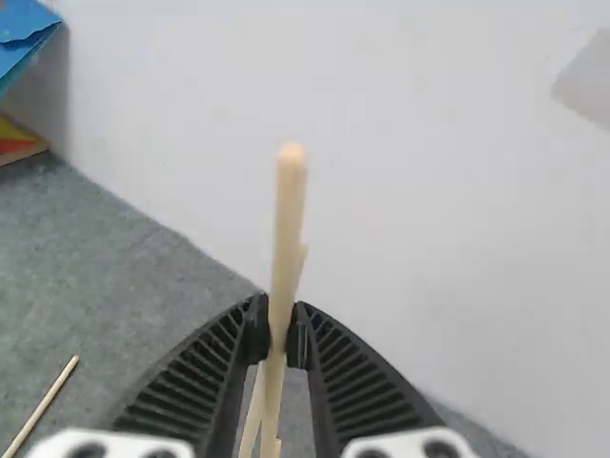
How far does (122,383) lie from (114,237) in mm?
194

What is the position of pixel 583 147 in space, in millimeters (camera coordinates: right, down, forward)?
(203, -62, 326)

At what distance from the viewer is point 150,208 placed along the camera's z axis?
570mm

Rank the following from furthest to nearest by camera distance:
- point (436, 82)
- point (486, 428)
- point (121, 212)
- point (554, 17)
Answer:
point (121, 212) > point (486, 428) > point (436, 82) > point (554, 17)

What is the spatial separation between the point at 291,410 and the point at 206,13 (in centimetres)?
39.5

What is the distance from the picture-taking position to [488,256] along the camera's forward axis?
15.70 inches

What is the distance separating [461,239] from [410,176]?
0.077 metres

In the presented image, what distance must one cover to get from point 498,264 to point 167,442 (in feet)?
1.249

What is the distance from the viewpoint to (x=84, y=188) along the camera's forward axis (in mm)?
572

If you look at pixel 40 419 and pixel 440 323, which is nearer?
pixel 40 419

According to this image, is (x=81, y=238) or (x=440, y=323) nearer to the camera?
(x=440, y=323)

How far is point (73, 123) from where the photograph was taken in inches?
22.04

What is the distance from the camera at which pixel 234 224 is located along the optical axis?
517 mm

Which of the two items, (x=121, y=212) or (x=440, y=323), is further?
(x=121, y=212)

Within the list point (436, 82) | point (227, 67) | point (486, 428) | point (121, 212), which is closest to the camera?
point (436, 82)

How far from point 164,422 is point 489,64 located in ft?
1.095

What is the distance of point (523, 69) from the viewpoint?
0.318 meters

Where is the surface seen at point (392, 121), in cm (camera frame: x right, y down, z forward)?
(6.8, -9.5, 37.8)

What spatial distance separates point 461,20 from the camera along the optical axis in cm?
32.0

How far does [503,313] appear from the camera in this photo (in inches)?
16.53

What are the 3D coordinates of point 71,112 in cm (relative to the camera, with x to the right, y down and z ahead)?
(-31.1, -15.0, 55.1)

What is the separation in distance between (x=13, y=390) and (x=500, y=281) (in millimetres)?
446

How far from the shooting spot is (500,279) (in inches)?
15.91
